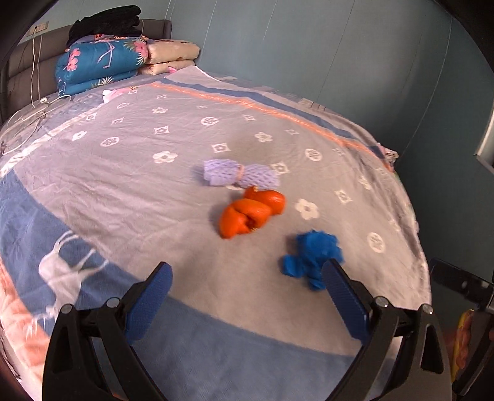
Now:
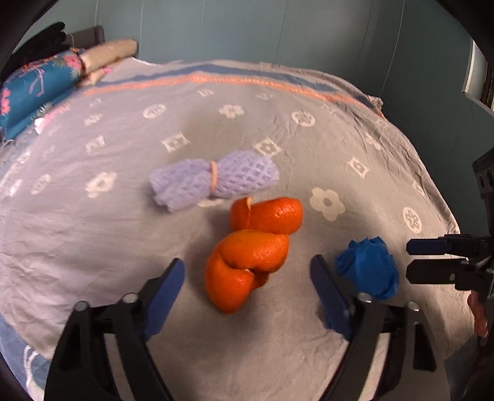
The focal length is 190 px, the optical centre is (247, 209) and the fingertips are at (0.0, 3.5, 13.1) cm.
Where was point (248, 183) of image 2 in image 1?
[259, 182]
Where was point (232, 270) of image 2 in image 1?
[237, 212]
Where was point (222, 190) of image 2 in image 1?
[243, 182]
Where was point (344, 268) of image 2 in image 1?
[300, 239]
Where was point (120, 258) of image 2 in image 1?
[171, 199]
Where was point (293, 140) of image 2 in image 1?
[300, 167]
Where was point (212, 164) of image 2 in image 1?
[241, 166]
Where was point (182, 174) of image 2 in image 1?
[223, 166]
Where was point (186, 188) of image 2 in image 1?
[224, 173]
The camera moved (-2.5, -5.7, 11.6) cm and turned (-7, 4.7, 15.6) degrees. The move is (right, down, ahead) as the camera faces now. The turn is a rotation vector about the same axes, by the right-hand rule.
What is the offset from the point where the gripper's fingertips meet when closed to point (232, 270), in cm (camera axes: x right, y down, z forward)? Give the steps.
In image 1: (237, 212)
Lens distortion: small
Without the rotation = (237, 212) rotated by (7, -4.7, -15.6) degrees = (219, 194)
Shift in y = 194 − 270 = -76 px
Pixels from centre = 194 − 209 = -15 px
Depth = (focal length × move down − pixels from centre × move ahead) / shift = (190 × (-5.7) − (-15) × 11.6) / (-76) = (-1083 − (-174)) / (-76) = -909 / (-76) = 12.0 cm
Right of the camera = (x − centre x) × depth / focal length = (232 − 247) × 12.0 / 190 = -0.9 cm
Down from the camera = (y − centre y) × depth / focal length = (270 − 209) × 12.0 / 190 = 3.9 cm
Offset = (right, down, depth) − fingertips = (-0.9, 3.9, 12.0) − (0.0, 3.5, 13.1) = (-0.9, 0.4, -1.1) cm
Between the fingers? yes
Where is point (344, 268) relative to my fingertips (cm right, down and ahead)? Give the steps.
In image 1: (300, 239)
Lens distortion: too large to triangulate
Depth ≈ 13.7 cm
Right of the camera ≈ 8.0 cm
Down from the camera ≈ 4.8 cm
Offset = (right, down, depth) − fingertips = (8.0, 4.8, 13.7) − (0.0, 3.5, 13.1) = (8.0, 1.3, 0.6) cm
Between the fingers? no
